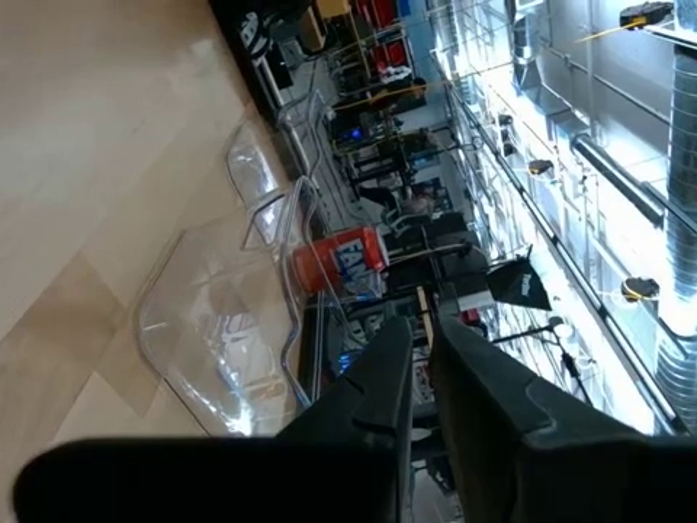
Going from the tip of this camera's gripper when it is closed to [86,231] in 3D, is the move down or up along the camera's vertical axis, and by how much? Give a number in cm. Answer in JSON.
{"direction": "up", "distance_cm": 3.6}

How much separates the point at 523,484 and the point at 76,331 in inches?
9.95

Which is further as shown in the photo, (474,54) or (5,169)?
(474,54)

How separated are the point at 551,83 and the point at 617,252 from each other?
1684mm

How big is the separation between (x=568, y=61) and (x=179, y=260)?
14.581 feet

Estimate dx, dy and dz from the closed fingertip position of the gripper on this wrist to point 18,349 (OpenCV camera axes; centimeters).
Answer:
(-16.4, 2.1, 10.9)

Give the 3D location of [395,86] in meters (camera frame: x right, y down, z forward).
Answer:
(0.400, -1.469, 3.948)

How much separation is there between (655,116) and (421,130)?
72.28 inches

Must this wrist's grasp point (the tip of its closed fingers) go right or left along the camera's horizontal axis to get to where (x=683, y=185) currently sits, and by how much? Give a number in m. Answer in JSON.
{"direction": "right", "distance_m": 1.907}

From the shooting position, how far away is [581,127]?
4.001 m

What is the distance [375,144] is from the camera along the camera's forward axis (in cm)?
412.5

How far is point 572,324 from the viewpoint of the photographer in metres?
4.108

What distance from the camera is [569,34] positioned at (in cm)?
383.7

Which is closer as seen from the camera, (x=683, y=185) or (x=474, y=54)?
(x=683, y=185)

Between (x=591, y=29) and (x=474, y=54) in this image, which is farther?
(x=474, y=54)

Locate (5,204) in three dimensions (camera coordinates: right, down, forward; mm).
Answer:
(-167, -28, 234)

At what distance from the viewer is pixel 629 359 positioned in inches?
140.34

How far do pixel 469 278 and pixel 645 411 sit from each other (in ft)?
6.233

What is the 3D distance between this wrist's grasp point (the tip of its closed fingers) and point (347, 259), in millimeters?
522

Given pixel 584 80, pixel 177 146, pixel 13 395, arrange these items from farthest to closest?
pixel 584 80, pixel 177 146, pixel 13 395

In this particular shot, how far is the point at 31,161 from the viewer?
25.8 cm

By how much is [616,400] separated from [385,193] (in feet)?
8.435

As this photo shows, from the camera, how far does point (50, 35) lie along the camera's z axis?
305 mm

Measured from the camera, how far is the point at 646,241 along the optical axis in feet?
11.058

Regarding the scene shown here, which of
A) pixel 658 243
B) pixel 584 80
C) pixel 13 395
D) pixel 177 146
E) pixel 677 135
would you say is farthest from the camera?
pixel 584 80

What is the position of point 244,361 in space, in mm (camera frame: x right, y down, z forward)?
(-93, 90, 431)

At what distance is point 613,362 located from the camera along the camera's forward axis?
379.1 centimetres
